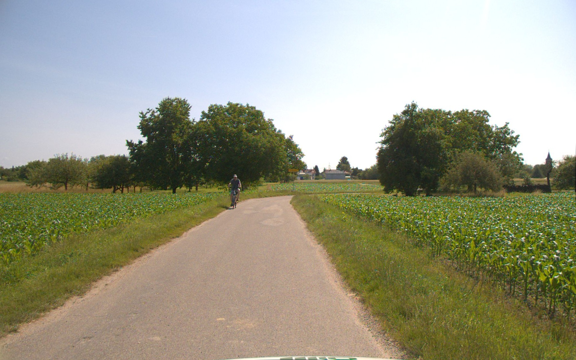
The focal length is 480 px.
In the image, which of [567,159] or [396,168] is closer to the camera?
[396,168]

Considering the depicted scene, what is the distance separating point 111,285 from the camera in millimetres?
7497

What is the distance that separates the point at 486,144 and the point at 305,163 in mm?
26305

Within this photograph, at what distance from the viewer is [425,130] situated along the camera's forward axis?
55364mm

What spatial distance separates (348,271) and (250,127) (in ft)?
203

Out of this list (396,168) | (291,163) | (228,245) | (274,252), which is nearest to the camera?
(274,252)

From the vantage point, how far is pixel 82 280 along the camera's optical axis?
7.21 meters

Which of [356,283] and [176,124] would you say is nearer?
[356,283]

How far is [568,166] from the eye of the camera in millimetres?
65891

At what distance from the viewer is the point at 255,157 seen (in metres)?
63.3

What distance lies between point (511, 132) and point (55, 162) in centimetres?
6581

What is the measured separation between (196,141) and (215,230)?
5667 cm

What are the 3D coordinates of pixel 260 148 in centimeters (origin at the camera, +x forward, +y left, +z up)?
(6446, 424, 361)

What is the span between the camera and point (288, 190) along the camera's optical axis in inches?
2382

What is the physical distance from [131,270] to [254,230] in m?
6.35

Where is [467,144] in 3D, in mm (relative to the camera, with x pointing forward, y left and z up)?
(57609, -20820, 3663)

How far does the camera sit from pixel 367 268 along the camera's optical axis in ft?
24.8

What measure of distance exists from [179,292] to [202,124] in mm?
62360

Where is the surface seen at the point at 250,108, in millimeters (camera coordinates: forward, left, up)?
(71962, 6231, 9730)

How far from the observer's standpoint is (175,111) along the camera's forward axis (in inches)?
2682

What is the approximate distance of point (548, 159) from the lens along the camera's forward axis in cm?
6763

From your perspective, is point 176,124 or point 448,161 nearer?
point 448,161

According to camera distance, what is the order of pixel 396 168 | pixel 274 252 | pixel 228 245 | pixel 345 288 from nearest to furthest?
pixel 345 288 < pixel 274 252 < pixel 228 245 < pixel 396 168
